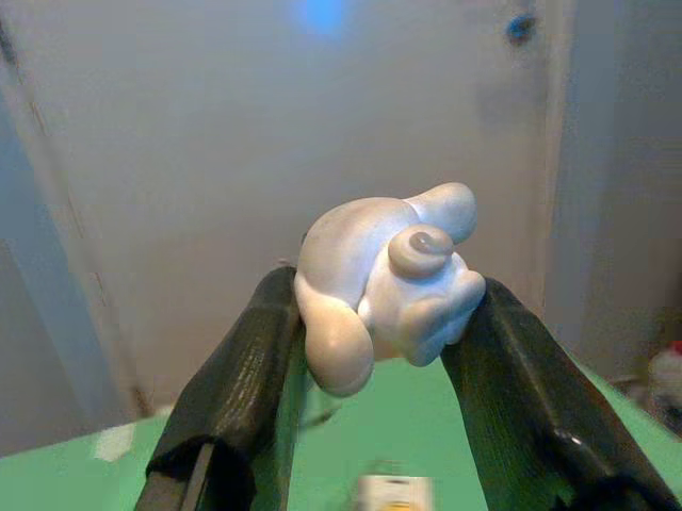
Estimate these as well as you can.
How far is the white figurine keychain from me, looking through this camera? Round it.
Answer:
3 inches
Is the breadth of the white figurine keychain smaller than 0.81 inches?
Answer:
no
